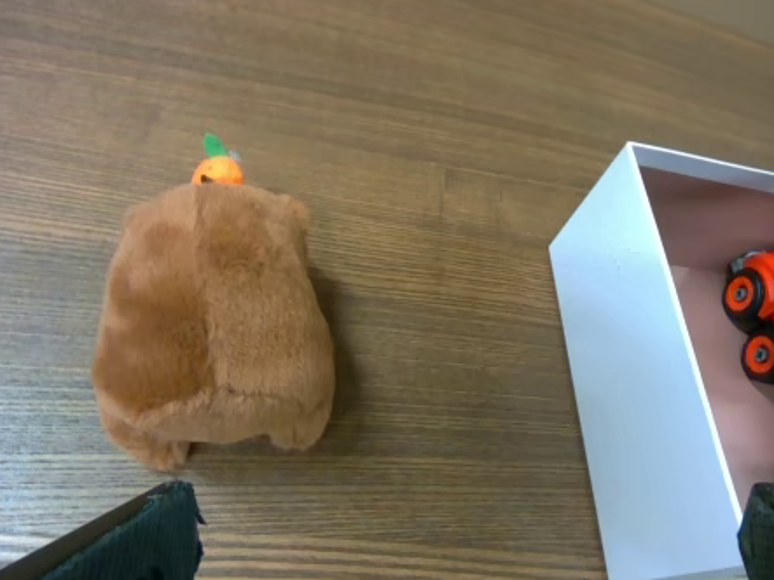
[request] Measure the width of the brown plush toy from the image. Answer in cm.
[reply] 6.8 cm.
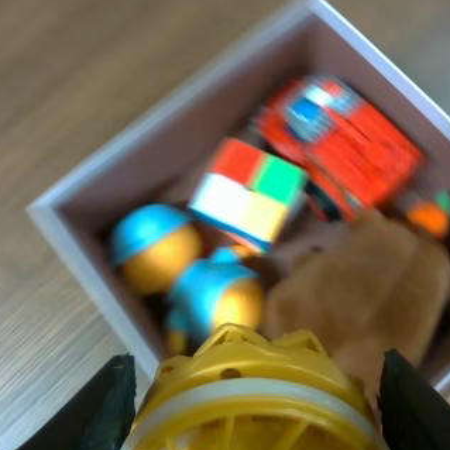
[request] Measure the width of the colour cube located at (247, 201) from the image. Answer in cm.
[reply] 5.6 cm.
